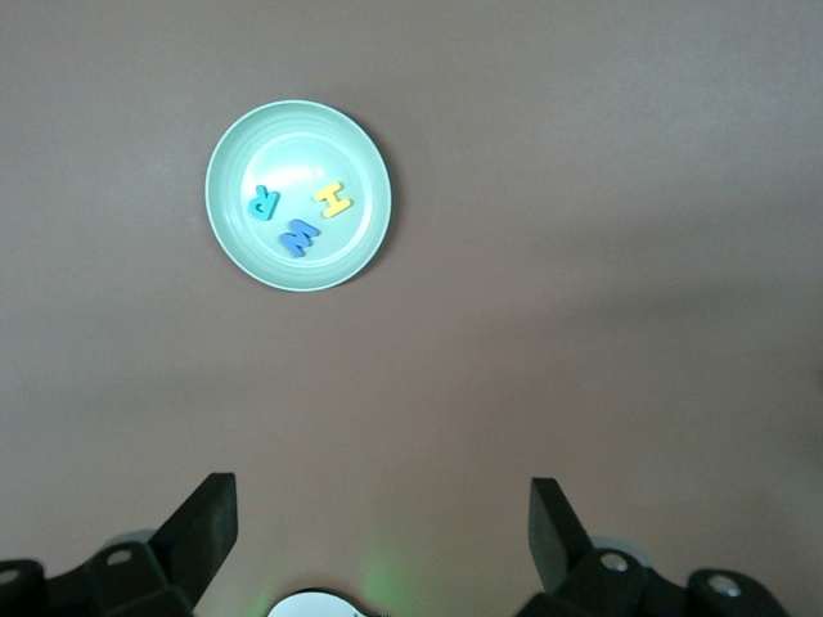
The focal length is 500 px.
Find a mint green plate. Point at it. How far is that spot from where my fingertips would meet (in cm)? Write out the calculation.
Where the fingertips would meet: pixel (384, 502), depth ≈ 16.4 cm
Mint green plate: pixel (298, 140), depth ≈ 53.3 cm
Ahead = object depth - fingertip depth = 53.3 - 16.4 = 36.9 cm
Right of the fingertips ≈ -11.5 cm
Down from the fingertips ≈ -24.8 cm
Distance = √(ahead² + right² + down²) = √(36.9² + (-11.5)² + (-24.8)²) = 45.9 cm
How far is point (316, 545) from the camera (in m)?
0.67
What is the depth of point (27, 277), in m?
0.58
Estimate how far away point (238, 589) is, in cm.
68.6
